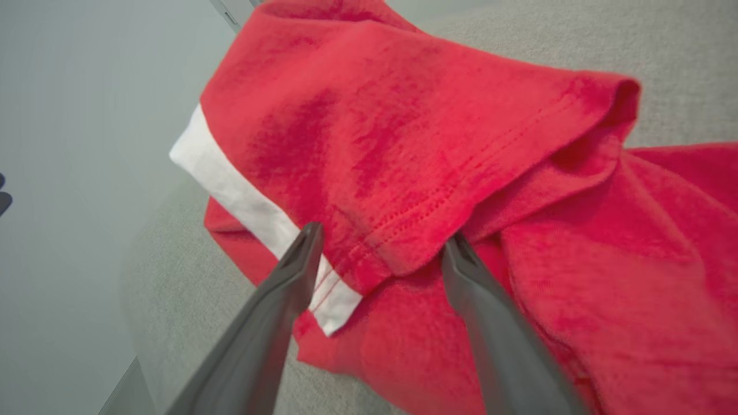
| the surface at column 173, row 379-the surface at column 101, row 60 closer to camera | the surface at column 173, row 379 |
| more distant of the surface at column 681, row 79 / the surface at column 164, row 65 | the surface at column 164, row 65 |
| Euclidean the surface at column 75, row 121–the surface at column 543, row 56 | 0.690 m |
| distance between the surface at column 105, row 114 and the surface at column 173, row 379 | 0.551 m |
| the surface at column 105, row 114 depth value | 0.504 m |
